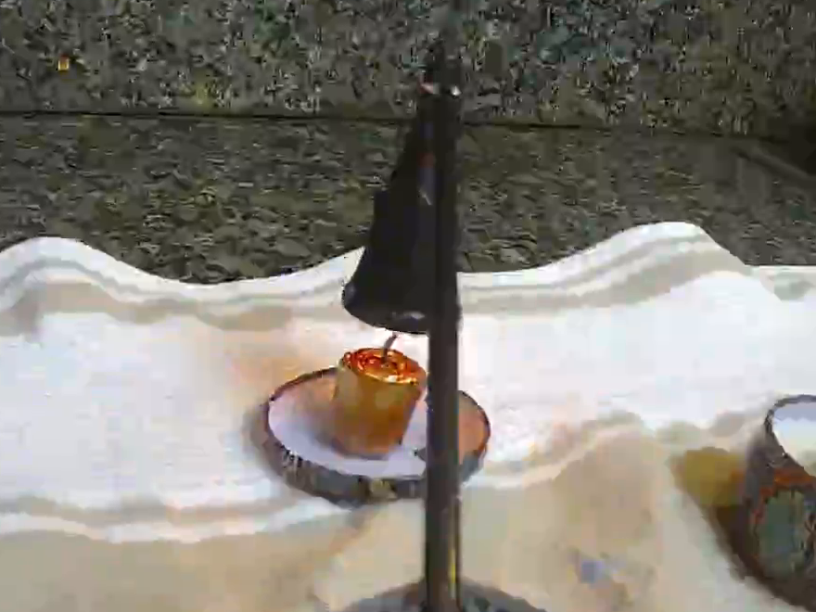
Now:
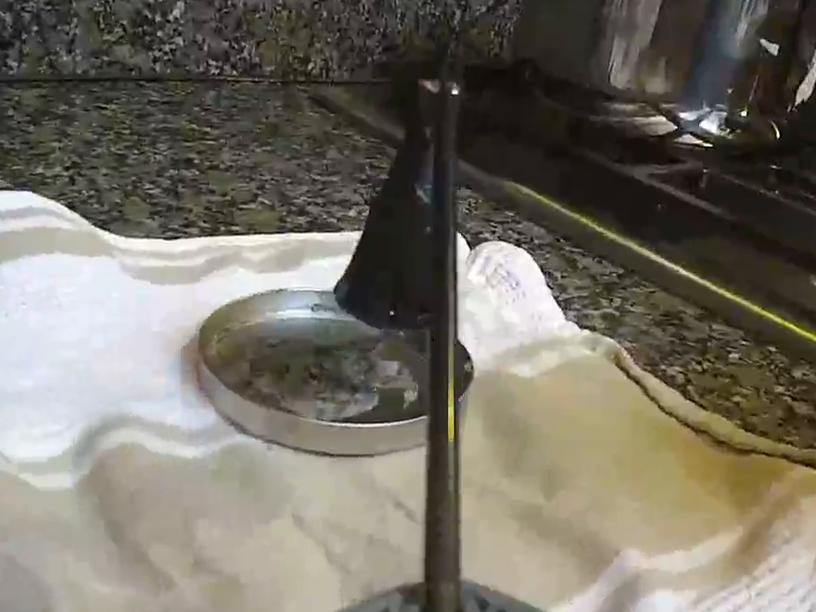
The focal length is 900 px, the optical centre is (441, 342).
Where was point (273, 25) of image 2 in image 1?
[698, 86]
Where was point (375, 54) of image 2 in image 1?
[770, 112]
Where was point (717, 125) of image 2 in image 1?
out of view
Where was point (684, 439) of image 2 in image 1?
out of view
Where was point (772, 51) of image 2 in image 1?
out of view
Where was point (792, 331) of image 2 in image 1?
out of view
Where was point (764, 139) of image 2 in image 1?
out of view
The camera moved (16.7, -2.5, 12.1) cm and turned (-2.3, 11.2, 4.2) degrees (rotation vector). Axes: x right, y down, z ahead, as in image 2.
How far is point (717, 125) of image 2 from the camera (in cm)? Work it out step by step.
In image 1: out of view, so can't triangulate
Depth by eye ≈ 53.2 cm
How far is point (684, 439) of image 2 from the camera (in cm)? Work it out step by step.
In image 1: out of view, so can't triangulate
Depth by eye ≈ 28.1 cm
